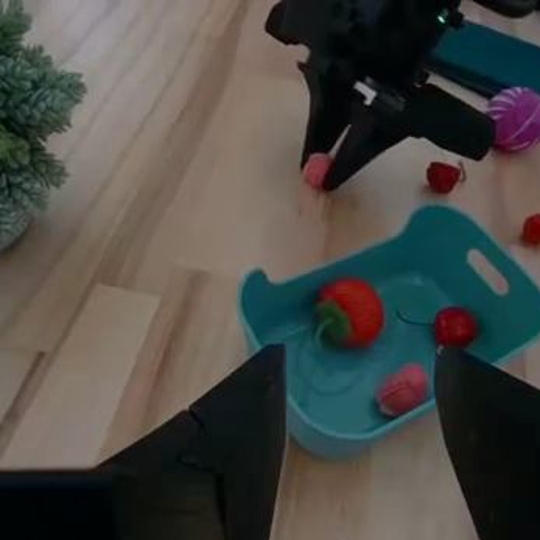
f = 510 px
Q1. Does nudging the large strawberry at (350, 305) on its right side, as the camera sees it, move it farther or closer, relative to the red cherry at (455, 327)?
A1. farther

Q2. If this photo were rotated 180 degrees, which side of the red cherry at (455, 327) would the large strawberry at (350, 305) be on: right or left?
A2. right

